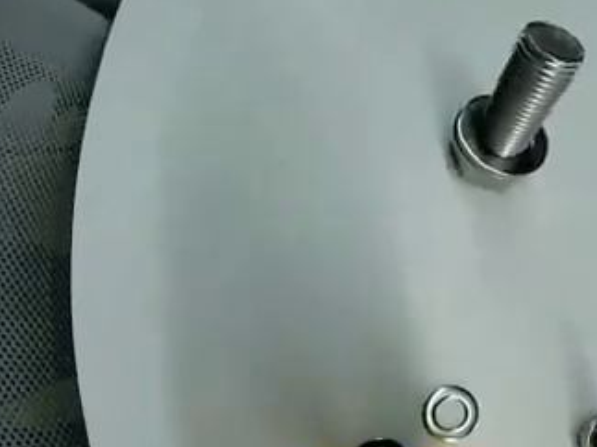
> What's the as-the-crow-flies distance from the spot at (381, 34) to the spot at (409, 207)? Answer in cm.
9.6
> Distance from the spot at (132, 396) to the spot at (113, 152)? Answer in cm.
11.2
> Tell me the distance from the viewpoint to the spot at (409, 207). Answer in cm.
14.0
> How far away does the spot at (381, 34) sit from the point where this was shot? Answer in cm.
17.6
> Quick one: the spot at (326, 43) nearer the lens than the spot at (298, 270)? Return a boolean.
false
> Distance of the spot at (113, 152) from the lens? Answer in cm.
17.5
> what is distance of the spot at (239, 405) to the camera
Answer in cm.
12.4
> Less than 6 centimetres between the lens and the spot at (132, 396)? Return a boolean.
false
